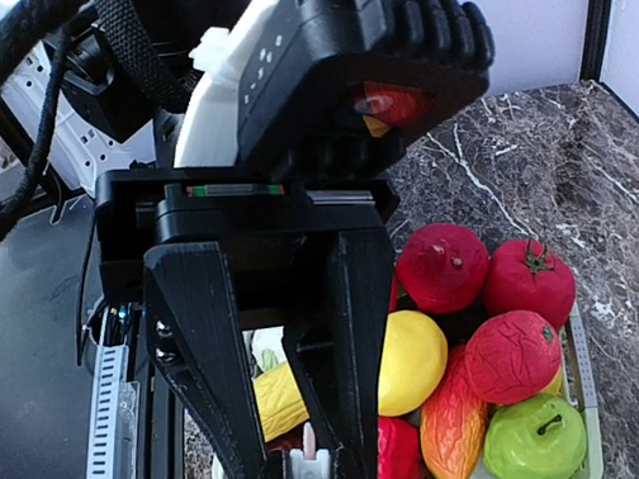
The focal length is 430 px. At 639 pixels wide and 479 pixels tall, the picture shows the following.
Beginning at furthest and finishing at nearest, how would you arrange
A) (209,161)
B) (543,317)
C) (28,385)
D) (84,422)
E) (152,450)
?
(28,385) → (84,422) → (152,450) → (543,317) → (209,161)

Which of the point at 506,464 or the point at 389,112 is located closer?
the point at 389,112

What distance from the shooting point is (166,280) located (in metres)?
0.10

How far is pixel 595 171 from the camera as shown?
503 mm

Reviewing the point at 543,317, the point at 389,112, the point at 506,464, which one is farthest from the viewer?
the point at 543,317

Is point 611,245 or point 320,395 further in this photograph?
point 611,245

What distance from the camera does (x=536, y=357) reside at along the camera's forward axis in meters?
0.25

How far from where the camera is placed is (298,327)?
0.16m

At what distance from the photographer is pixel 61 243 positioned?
2.108 feet

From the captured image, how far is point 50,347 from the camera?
0.51 meters

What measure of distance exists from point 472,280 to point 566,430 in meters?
0.13

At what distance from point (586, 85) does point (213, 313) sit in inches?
29.99

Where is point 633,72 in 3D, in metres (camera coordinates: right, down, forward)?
(0.515, -0.275, 0.548)

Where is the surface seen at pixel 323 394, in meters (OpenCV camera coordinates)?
(0.002, 0.052, 0.141)

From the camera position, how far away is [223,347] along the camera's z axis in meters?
0.10

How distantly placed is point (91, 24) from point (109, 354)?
1.365 ft

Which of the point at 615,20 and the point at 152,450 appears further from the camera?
the point at 615,20

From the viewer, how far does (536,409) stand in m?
0.26

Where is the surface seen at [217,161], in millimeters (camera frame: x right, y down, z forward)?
(-33, -25, 137)

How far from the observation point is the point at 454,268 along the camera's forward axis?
305 millimetres

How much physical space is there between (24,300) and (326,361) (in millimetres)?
643

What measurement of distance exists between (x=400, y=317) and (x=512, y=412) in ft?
0.36

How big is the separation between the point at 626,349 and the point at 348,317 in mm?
393
